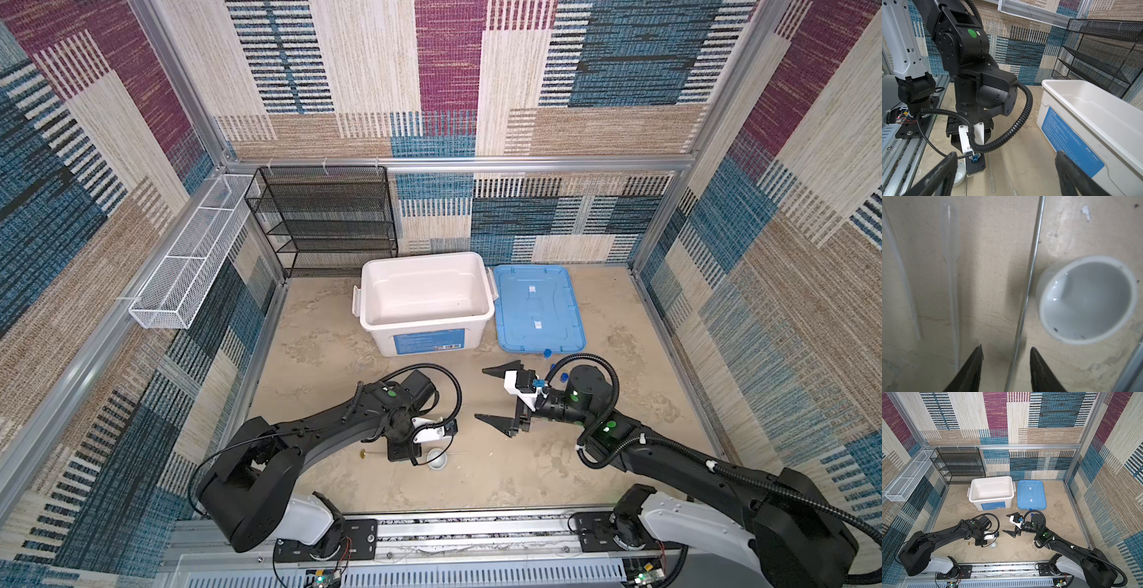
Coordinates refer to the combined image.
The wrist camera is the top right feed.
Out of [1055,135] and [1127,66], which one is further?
[1127,66]

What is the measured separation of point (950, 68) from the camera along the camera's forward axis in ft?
0.565

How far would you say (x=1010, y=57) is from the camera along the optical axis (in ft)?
2.278

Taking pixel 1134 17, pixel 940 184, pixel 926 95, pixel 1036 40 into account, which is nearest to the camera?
pixel 940 184

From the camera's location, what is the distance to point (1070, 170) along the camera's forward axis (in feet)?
0.251

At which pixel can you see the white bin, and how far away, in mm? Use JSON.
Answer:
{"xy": [1043, 108], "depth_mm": 400}

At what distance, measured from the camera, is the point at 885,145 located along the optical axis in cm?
27.8

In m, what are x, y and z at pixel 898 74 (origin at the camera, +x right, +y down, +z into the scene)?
(-0.300, -0.057, 0.271)

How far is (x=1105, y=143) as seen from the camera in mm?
225

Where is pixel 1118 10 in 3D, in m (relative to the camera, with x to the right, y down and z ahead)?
(0.472, -0.368, 0.515)

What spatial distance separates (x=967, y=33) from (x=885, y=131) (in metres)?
0.388

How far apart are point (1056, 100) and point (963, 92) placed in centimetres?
25.7

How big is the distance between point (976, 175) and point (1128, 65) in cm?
68.6

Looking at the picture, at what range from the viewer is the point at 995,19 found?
1.861 ft

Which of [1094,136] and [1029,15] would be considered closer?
[1094,136]

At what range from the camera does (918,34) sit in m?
0.505

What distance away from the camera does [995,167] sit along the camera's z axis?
298mm

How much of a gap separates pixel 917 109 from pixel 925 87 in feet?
0.259
